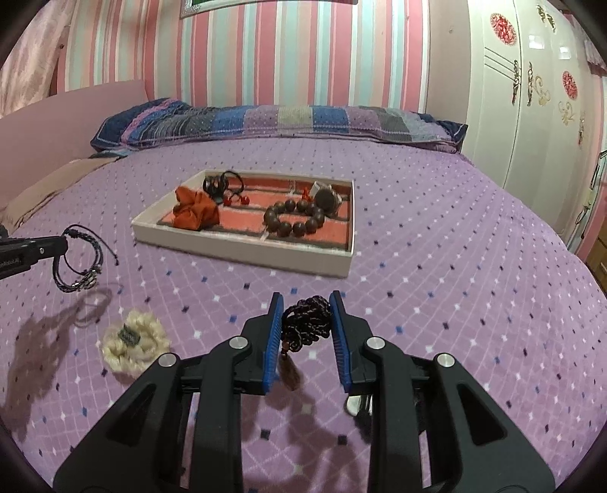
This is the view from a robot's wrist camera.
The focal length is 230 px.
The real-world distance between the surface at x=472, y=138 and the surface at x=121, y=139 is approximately 205.6 cm.
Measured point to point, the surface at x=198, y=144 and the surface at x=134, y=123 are 66.3 cm apart.
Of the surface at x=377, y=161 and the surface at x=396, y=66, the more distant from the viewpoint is the surface at x=396, y=66.
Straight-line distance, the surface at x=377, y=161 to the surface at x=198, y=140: 85.1 cm.
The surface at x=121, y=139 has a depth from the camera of 103.4 cm.
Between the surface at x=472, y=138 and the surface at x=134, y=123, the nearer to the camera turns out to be the surface at x=472, y=138.
